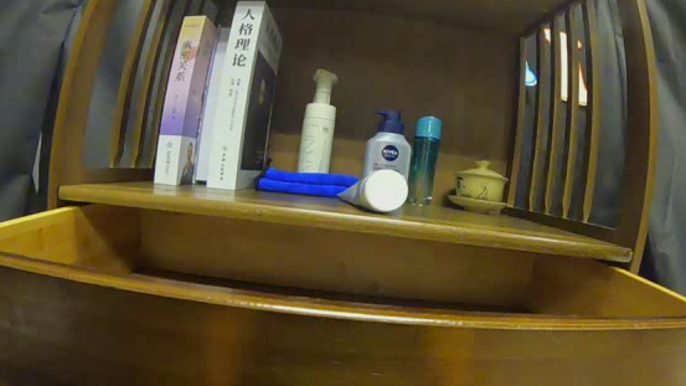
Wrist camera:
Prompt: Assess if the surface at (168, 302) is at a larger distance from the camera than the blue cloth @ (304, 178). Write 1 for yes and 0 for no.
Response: 0

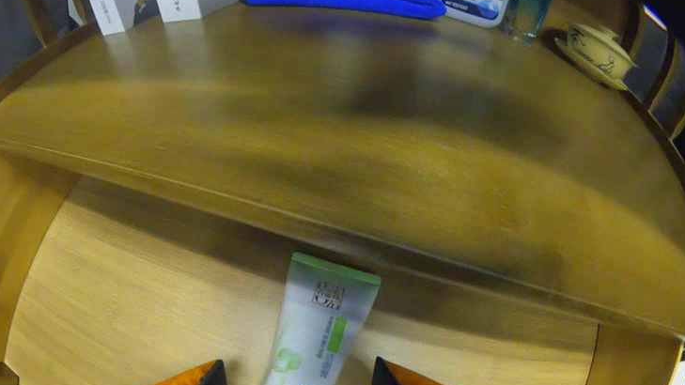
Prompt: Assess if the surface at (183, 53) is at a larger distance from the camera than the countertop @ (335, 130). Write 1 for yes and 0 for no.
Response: 1

